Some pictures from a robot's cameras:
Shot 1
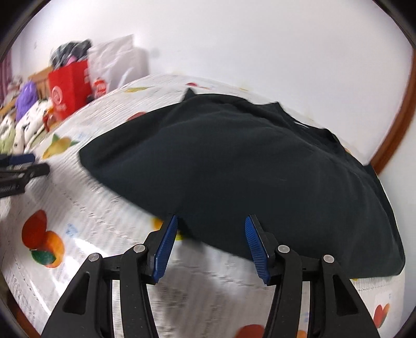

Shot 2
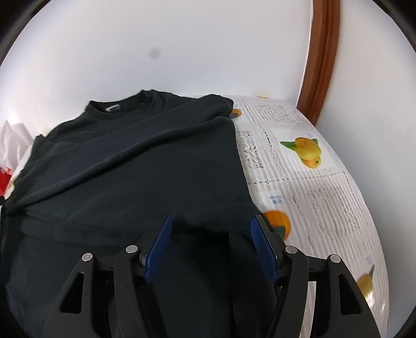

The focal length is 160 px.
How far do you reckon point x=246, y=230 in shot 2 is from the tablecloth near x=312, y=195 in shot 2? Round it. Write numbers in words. eleven centimetres
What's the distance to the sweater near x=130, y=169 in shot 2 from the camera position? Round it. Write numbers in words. eighteen centimetres
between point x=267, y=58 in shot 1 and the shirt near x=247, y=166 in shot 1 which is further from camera point x=267, y=58 in shot 1
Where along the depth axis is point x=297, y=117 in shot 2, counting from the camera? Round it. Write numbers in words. thirty-one centimetres
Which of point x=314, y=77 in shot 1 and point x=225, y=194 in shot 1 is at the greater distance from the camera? point x=314, y=77 in shot 1
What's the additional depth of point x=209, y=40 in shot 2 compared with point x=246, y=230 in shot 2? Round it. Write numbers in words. twelve centimetres
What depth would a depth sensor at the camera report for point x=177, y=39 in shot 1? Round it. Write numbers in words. thirty-five centimetres
